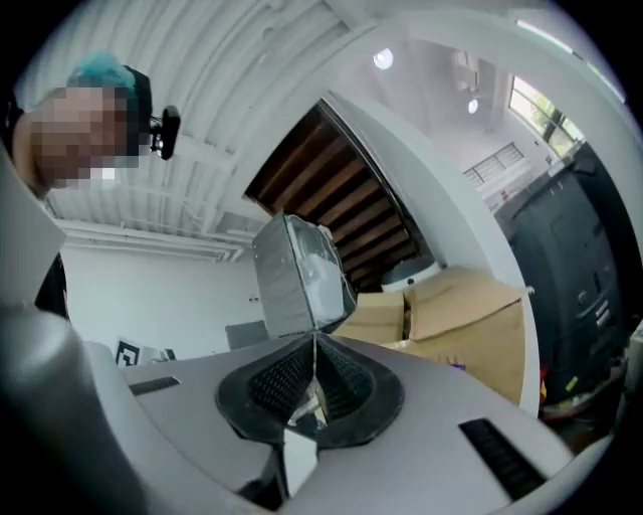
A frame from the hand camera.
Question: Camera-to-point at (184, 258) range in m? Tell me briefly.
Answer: Around 1.91 m.

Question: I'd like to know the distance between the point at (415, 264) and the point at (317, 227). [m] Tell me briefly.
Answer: Looks like 0.85 m.

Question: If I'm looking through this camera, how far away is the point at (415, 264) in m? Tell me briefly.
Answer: 1.06 m from the camera.

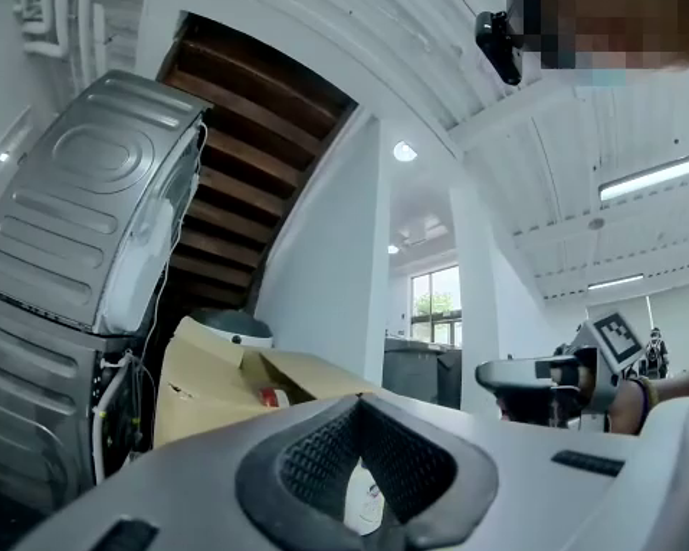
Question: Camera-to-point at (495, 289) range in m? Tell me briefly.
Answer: Around 1.19 m.

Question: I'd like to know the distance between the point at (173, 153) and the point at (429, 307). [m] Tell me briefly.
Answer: Looks like 4.81 m.

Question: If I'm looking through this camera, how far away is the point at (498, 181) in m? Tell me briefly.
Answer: 1.84 m from the camera.

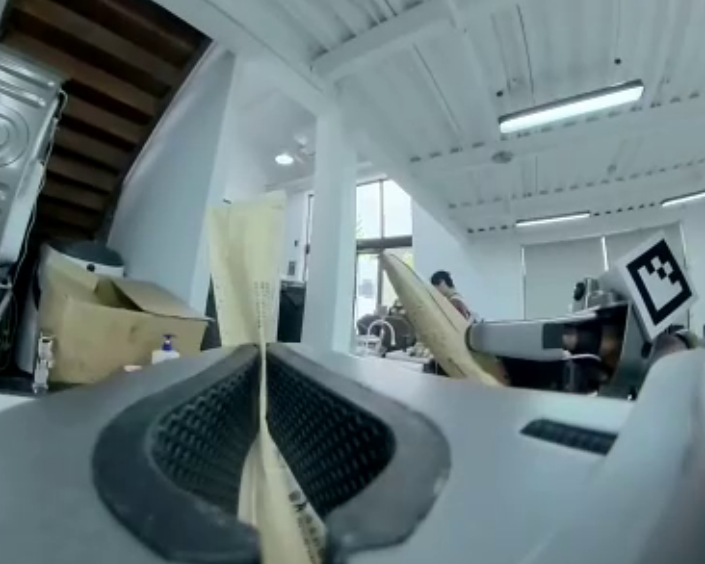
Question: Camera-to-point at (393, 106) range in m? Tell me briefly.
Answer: Around 2.36 m.

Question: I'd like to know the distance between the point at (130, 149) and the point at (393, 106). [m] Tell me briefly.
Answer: Looks like 2.30 m.

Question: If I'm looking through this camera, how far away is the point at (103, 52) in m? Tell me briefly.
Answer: 0.92 m from the camera.

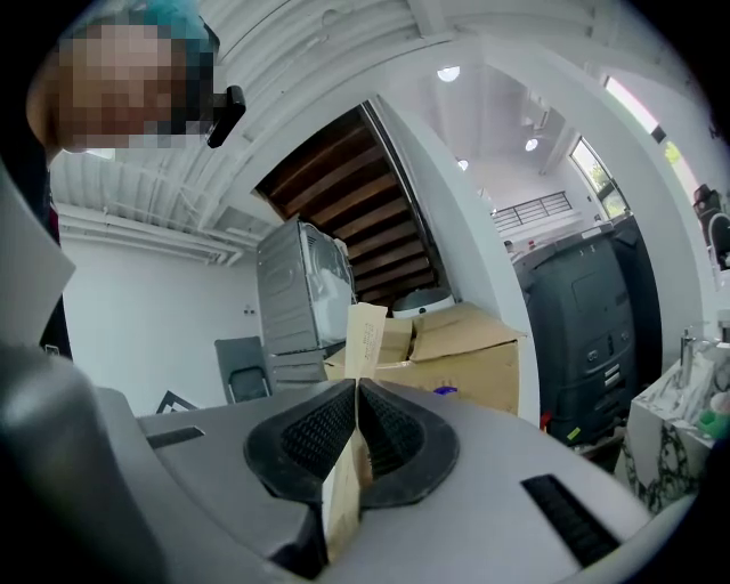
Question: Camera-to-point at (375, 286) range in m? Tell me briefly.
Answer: Around 2.41 m.

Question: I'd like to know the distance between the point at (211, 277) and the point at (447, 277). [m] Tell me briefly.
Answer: Looks like 3.16 m.

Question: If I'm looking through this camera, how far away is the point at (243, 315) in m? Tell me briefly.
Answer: 2.19 m from the camera.

